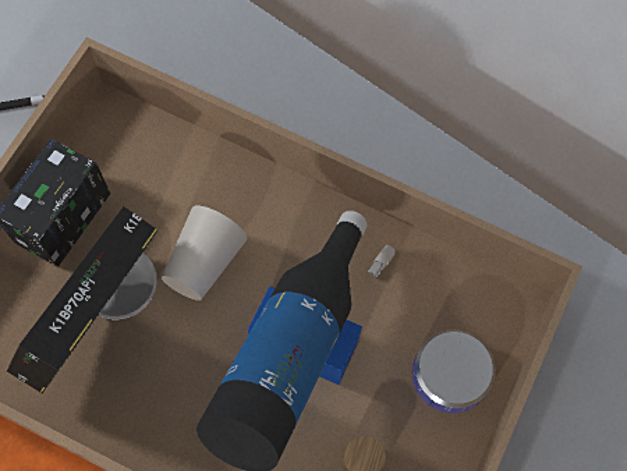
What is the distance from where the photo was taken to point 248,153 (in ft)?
3.393

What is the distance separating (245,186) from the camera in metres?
1.018

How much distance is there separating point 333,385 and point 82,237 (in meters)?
0.325

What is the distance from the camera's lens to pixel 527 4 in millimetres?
942

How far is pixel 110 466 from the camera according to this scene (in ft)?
2.697

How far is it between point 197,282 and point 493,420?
0.346 metres

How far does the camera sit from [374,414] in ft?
3.013

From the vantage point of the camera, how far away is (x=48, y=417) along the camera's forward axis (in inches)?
35.83

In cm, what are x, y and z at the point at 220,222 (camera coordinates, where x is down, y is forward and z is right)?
(-1.4, 92.8, -9.7)

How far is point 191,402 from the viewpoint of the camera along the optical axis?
36.20 inches

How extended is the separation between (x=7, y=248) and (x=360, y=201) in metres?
0.397

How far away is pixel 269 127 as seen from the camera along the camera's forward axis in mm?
966

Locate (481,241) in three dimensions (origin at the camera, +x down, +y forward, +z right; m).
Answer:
(0.007, 0.954, 0.183)
